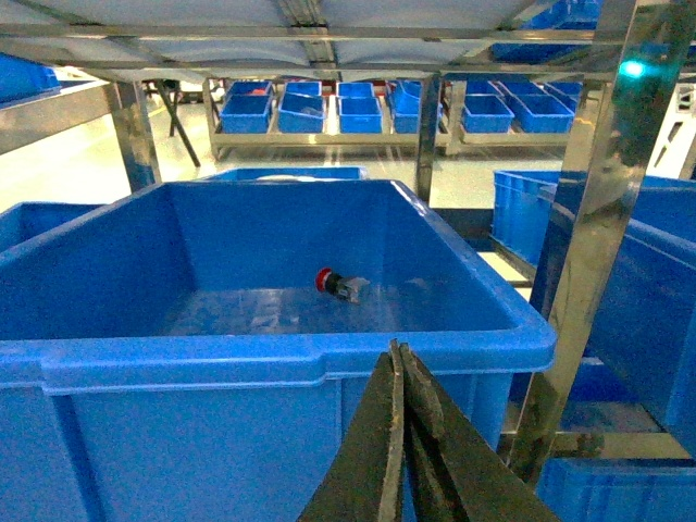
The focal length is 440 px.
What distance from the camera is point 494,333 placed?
0.22m

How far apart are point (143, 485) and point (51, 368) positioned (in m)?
0.09

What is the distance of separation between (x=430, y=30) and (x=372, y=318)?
34.5 centimetres

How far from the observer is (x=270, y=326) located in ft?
1.92

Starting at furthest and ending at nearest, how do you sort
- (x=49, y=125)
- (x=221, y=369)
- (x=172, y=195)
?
(x=49, y=125), (x=172, y=195), (x=221, y=369)

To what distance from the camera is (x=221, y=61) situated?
0.65 metres

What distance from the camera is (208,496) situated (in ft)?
0.77

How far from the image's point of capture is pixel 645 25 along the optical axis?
24.1cm

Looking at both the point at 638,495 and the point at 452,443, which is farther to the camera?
the point at 638,495

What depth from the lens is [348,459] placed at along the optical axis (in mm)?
68

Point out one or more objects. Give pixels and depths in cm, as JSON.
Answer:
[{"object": "red button", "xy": [338, 283], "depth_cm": 64.1}]

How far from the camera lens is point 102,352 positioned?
0.635 feet

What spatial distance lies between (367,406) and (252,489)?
0.19 metres

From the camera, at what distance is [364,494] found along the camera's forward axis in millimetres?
62

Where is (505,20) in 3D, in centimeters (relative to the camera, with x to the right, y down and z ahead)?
(14.4, -24.6, 42.6)

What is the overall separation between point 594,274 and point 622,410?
194 millimetres

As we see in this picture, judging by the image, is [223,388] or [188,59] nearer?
[223,388]

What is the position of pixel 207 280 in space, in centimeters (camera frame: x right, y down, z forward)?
(-22.9, 1.3, 67.2)
